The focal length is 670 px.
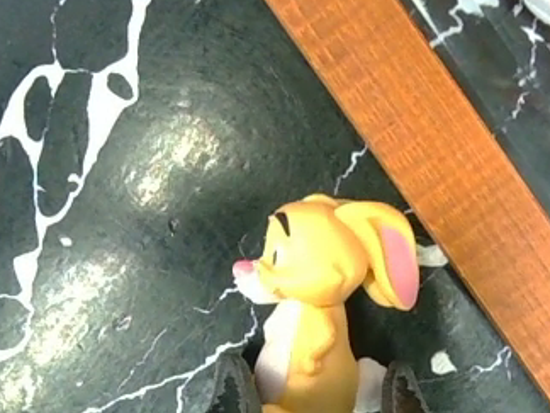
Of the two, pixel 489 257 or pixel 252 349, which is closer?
pixel 489 257

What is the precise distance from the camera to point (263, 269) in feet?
0.436

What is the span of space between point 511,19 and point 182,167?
80mm

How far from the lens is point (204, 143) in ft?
0.510

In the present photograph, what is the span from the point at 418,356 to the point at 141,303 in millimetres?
65

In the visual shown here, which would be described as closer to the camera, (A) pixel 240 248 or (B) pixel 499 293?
(B) pixel 499 293

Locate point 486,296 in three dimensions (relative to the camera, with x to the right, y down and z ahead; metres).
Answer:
(0.041, 0.017, 0.124)

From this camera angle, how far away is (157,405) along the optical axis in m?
0.156

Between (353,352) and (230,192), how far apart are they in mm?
46

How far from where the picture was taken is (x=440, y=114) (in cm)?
12.6

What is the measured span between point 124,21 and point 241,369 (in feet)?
0.271

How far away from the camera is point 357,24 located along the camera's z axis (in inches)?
5.03

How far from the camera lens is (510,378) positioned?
0.146 meters

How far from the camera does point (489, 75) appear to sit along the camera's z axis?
0.484 ft

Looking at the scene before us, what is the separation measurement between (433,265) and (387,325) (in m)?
0.017

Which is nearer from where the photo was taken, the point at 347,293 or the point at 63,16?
the point at 347,293

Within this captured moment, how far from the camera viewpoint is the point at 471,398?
0.483ft

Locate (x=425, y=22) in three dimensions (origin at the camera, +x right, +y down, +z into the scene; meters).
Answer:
(0.033, -0.040, 0.149)

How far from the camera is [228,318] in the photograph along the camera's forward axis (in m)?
0.154

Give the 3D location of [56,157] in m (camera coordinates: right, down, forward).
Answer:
(-0.050, -0.011, 0.159)

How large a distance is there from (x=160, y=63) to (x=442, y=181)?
7.1 centimetres
